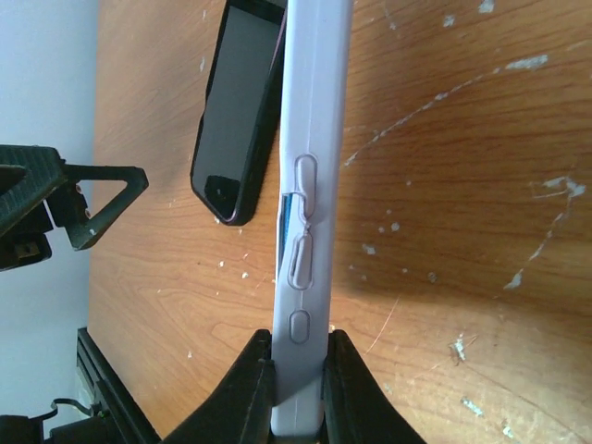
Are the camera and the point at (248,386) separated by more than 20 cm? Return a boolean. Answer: False
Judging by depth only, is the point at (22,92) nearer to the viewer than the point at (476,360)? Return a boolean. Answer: False
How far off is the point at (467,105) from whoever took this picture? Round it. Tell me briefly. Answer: The point at (467,105) sits about 12 cm away.
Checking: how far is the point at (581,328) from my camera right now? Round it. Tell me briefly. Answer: That's 9 cm.
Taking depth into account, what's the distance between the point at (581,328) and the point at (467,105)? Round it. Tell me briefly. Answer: ~7 cm
